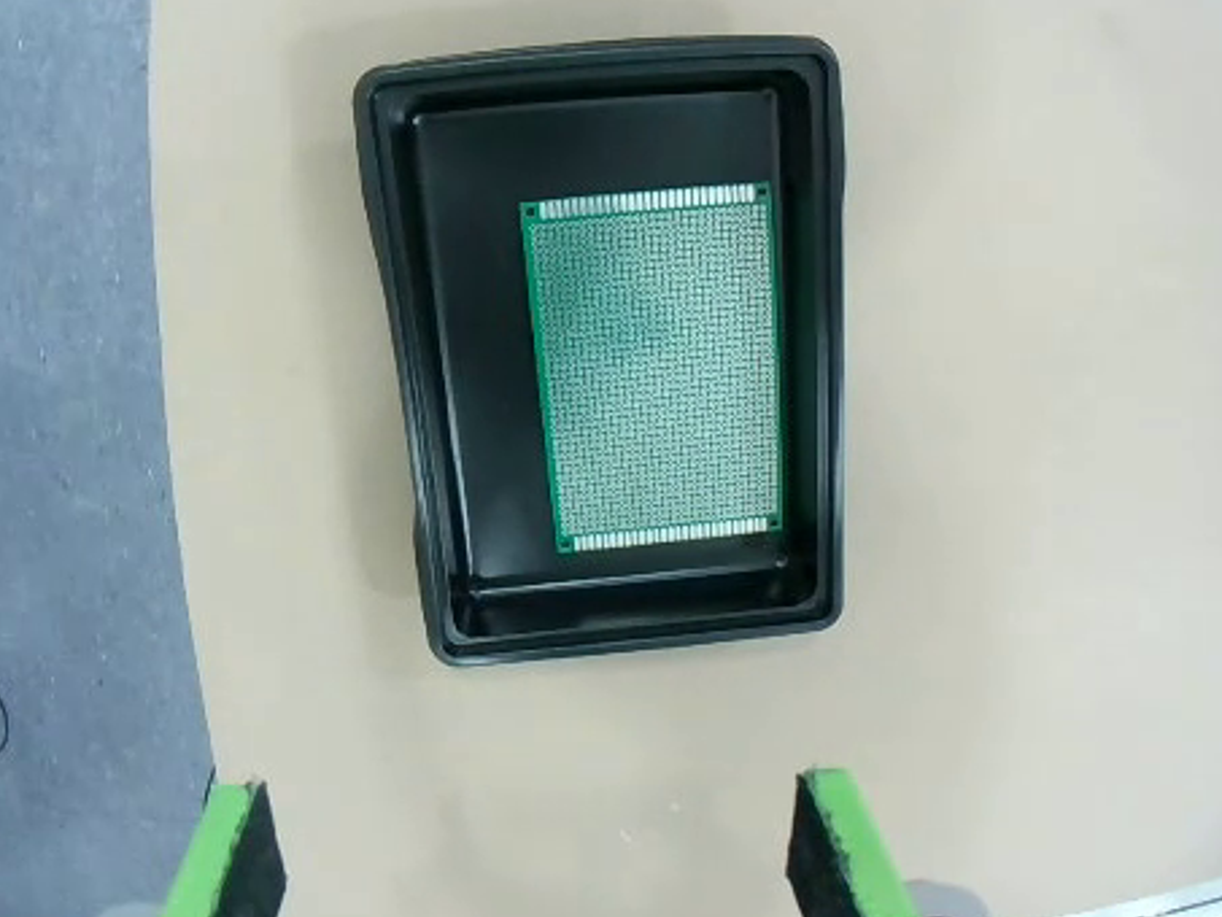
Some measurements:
the flat BCB seen at (656, 376) tip-to-tip length (centimetres) = 11.8
the flat BCB seen at (656, 376) width (real) (centimetres) = 7.9
the flat BCB seen at (656, 376) observed depth (centimetres) = 31.4
